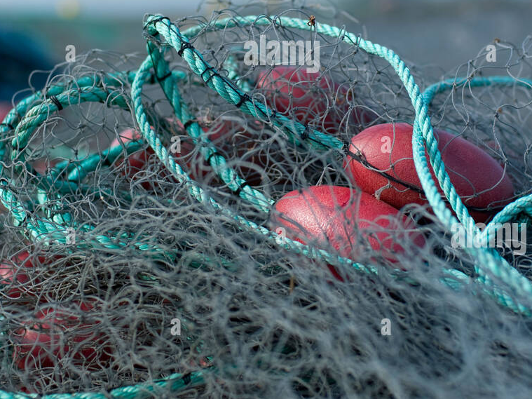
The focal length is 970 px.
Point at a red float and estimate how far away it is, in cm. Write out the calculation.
Position in the image: (406, 181)
Opposite edges: (350, 151), (513, 191)
Size in the image = sqrt((513 - 350)^2 + (191 - 151)^2) = 168 px
True size ≈ 12.5 cm
Depth = focal length * true size / size in the image = 970 * 12.5 / 168 = 72.2 cm
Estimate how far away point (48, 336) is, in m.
0.681
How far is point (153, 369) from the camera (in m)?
0.641
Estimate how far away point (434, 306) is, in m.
0.615
